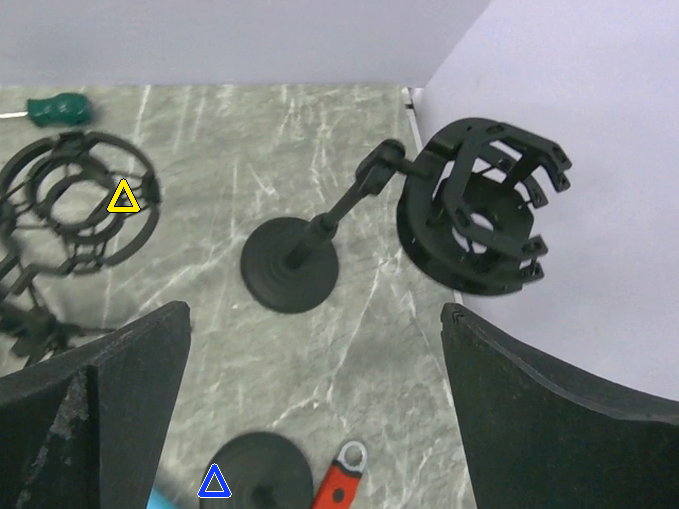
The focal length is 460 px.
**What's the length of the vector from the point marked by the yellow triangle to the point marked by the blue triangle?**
About 11.2 inches, straight-line.

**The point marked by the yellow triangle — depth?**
The camera is 11.6 inches from the point marked by the yellow triangle.

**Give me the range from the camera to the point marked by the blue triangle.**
I'd estimate 16.9 inches.

